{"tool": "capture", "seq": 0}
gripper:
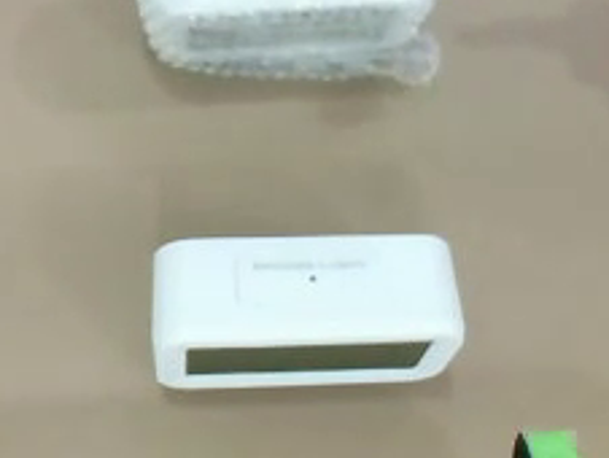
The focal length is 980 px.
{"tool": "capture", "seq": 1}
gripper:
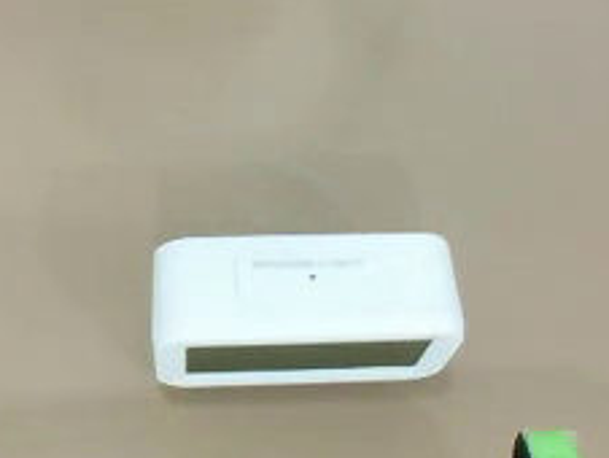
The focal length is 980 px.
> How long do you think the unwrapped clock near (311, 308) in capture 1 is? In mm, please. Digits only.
132
